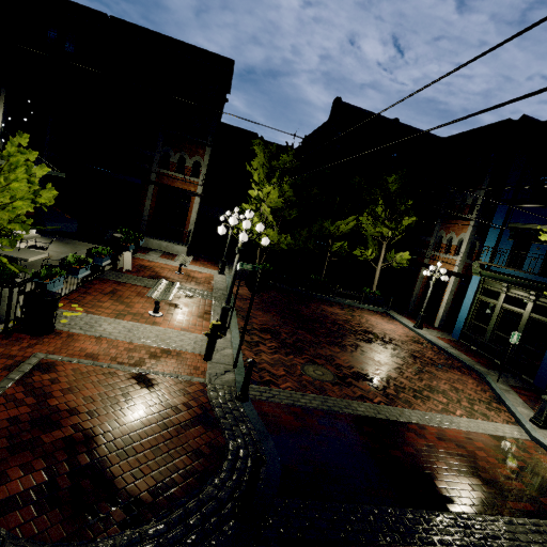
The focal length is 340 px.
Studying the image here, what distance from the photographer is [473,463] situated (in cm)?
700

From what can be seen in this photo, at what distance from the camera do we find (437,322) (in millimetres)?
20013

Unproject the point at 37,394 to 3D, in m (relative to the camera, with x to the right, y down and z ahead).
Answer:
(-3.79, 1.95, 5.58)

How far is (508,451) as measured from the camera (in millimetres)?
7843

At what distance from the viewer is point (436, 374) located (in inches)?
471

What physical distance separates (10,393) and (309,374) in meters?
6.40

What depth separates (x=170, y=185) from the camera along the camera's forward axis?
74.1 feet

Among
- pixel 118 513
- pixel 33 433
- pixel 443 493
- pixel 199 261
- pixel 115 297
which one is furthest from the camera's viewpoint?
pixel 199 261

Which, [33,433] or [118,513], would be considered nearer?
[118,513]

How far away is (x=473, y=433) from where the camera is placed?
830cm

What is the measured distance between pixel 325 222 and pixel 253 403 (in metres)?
14.1

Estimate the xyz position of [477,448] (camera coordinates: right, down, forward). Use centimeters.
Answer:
(461, 396, 763)

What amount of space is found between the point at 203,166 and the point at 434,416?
19.7m

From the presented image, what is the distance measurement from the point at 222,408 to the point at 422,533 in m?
3.69

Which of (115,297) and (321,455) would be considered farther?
(115,297)

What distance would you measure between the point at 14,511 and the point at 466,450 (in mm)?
8060

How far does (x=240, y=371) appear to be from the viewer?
8.08 meters

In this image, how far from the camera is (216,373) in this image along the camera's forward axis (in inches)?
303

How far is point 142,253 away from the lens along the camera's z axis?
18.8 metres

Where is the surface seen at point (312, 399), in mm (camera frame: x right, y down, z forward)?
(913, 2928, 7945)

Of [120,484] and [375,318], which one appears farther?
[375,318]

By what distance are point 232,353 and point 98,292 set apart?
16.9 feet

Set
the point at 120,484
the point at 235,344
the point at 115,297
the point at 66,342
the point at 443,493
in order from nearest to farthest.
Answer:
the point at 120,484, the point at 443,493, the point at 66,342, the point at 235,344, the point at 115,297
